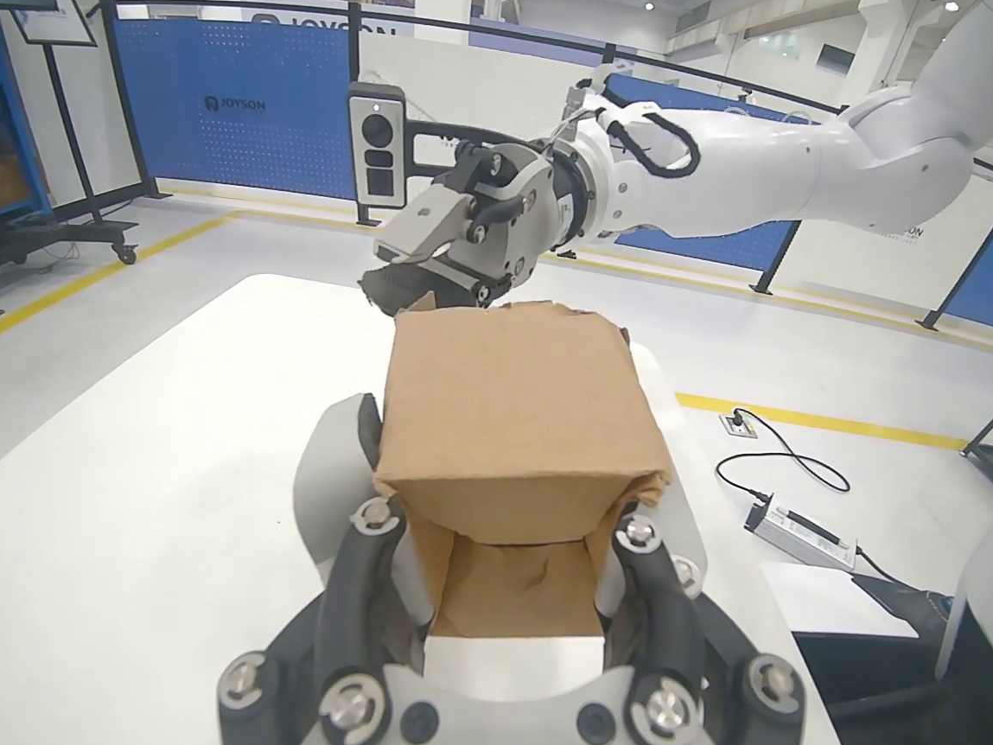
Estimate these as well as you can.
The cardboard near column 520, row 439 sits 10.3 cm from the camera.
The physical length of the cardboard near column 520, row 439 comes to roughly 10.5 cm.
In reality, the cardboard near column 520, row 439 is 6.9 cm wide.
